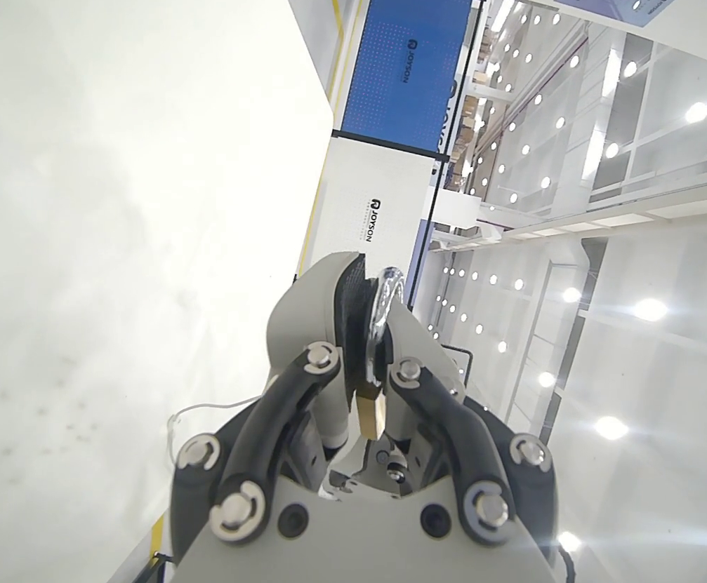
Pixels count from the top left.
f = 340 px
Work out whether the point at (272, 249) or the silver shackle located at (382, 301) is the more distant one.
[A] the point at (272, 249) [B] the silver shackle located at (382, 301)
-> A
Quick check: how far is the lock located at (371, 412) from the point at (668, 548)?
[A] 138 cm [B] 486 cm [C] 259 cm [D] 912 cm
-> B
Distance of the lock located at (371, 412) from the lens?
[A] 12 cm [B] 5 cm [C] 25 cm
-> A
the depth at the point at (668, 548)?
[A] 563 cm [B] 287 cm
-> B
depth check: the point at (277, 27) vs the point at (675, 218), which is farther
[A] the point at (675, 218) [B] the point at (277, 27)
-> A
